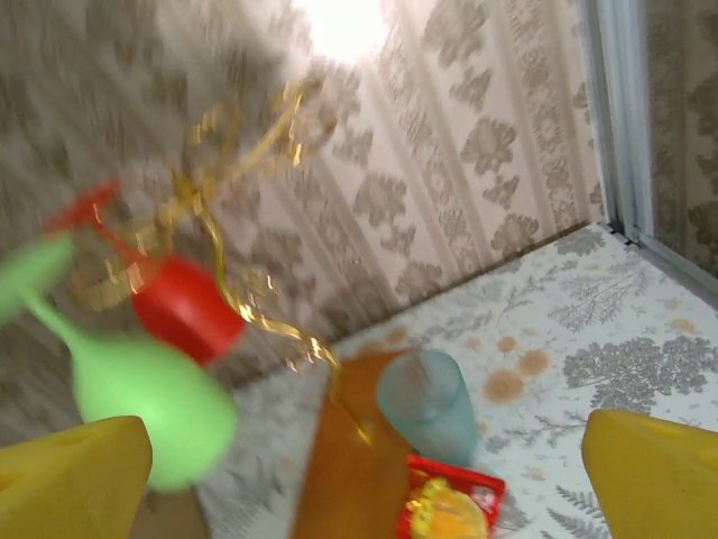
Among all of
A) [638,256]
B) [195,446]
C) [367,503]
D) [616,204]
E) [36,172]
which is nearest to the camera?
[195,446]

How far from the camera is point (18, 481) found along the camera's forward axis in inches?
2.74

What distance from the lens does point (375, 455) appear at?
434mm

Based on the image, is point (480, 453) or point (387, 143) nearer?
point (480, 453)

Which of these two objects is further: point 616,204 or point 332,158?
point 616,204

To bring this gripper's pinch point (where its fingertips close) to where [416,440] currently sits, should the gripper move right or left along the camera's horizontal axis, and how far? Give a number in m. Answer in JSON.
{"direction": "right", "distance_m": 0.046}

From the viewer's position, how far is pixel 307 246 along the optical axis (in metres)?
0.54

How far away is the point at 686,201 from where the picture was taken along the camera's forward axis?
46.9 cm

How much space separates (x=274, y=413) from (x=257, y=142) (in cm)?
33.3

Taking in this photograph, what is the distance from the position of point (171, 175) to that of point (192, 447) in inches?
11.56

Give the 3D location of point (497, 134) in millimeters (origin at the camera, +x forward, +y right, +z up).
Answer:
(506, 157, 156)

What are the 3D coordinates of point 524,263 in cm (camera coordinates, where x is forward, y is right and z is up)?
(57.1, 21.2, 0.8)

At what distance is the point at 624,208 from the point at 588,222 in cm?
5.7

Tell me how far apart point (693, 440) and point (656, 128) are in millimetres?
500

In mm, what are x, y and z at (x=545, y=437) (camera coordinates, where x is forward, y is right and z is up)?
(394, 166, -152)

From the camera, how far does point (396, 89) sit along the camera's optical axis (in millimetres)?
460

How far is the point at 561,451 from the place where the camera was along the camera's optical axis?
1.244ft

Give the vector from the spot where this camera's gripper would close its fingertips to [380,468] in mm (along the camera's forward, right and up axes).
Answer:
(326, 17, -156)

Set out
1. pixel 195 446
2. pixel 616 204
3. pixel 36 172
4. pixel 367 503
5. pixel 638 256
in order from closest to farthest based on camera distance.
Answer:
pixel 195 446 → pixel 367 503 → pixel 36 172 → pixel 638 256 → pixel 616 204

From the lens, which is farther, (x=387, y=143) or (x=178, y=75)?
(x=387, y=143)

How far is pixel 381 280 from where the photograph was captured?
1.929 ft

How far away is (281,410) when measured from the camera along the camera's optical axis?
1.829 feet

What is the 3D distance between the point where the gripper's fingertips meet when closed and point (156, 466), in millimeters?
257

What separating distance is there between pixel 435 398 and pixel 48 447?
34.8cm

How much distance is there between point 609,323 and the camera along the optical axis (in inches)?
17.80

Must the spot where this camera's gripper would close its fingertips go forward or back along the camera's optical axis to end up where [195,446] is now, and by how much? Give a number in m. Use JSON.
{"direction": "forward", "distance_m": 0.205}

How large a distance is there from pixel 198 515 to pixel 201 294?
0.857ft
